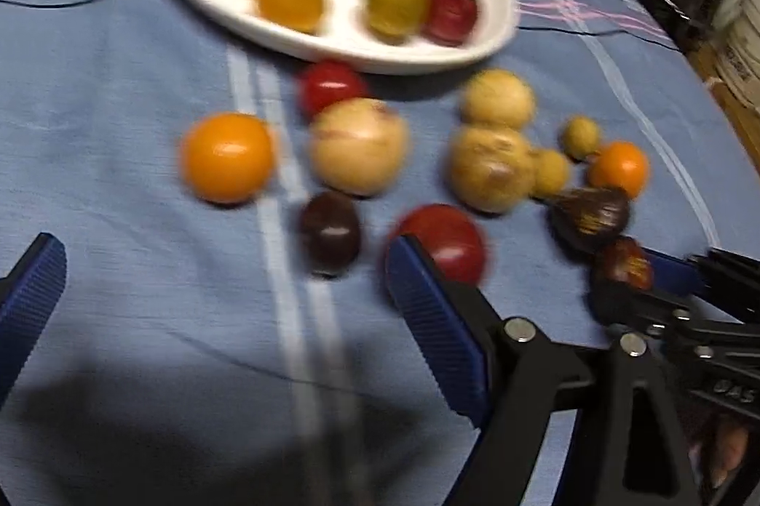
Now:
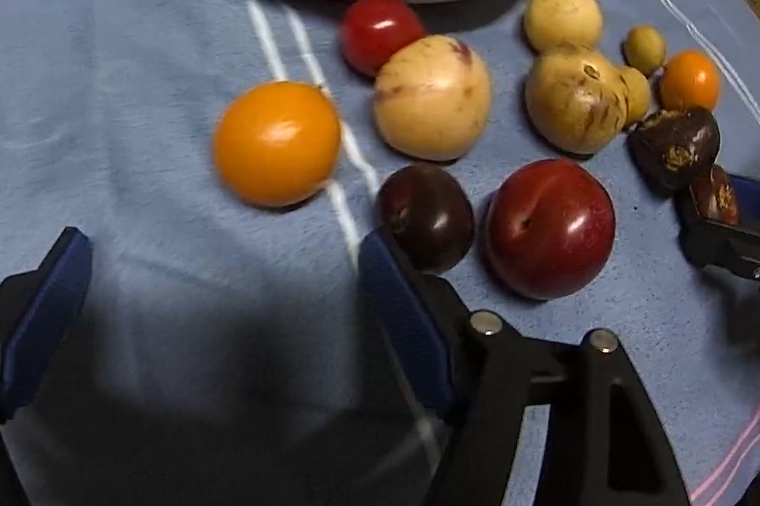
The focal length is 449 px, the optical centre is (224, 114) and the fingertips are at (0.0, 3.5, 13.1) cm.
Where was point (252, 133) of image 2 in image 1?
[209, 147]
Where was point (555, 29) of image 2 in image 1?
[485, 108]
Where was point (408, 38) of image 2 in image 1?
[344, 97]
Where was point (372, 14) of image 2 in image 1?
[322, 76]
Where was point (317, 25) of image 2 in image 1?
[283, 78]
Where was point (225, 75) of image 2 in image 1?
[202, 104]
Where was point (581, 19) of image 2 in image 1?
[511, 103]
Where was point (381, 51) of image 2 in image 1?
[324, 105]
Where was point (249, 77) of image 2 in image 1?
[219, 109]
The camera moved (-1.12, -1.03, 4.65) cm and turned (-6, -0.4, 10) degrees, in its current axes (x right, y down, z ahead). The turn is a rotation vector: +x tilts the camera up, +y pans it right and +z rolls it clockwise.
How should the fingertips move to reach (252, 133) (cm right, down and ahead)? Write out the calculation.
Match in image 1: (209, 147)
Lens distortion: small
With the camera's turn undone = (209, 147) rotated by (6, 0.4, -10) degrees = (214, 102)
Disparity in x = 214 - 252 = -38 px
Pixels from centre = 214 - 224 = -10 px
Depth = (focal length · move right - pixels from centre · move ahead) / disparity = (449 · (-1.12) - (-10) · 4.65) / (-38) = (-502.88 - (-46.5)) / (-38) = -456.38 / (-38) = 12.0 cm
Right of the camera = (x - centre x) · depth / focal length = (252 - 224) · 12.0 / 449 = 0.7 cm
Down from the camera = (y - centre y) · depth / focal length = (133 - 114) · 12.0 / 449 = 0.5 cm
From the fingertips = (right, down, depth) - fingertips = (0.7, 0.5, 12.0) - (0.0, 3.5, 13.1) = (0.7, -3.0, -1.1) cm
Between the fingers? no
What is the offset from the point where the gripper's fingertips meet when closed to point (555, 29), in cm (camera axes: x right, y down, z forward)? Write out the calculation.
Match in image 1: (485, 108)
Lens distortion: too large to triangulate
Depth by eye ≈ 15.0 cm
Right of the camera ≈ 14.1 cm
Down from the camera ≈ -3.6 cm
From the fingertips = (right, down, depth) - fingertips = (14.1, -3.6, 15.0) - (0.0, 3.5, 13.1) = (14.1, -7.1, 1.9) cm
Between the fingers? no
